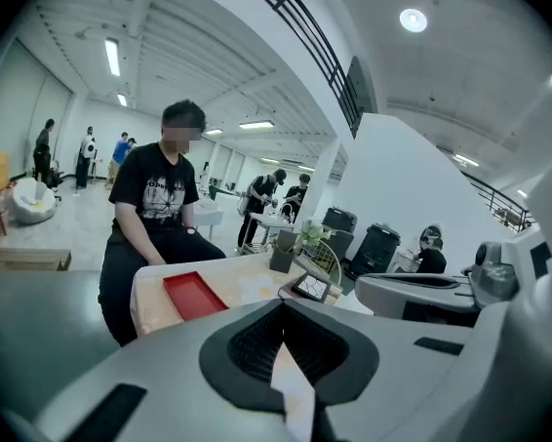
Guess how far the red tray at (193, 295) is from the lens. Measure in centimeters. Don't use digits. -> thirty-two centimetres
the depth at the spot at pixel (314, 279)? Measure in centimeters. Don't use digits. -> fifty-one centimetres
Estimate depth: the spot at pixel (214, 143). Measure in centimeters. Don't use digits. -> four hundred ninety-six centimetres
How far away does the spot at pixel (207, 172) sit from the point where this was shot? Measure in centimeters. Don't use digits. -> four hundred eighty-three centimetres
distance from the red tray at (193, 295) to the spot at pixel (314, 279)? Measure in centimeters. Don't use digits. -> forty centimetres
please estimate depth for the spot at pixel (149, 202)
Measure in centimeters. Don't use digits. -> fifty-seven centimetres
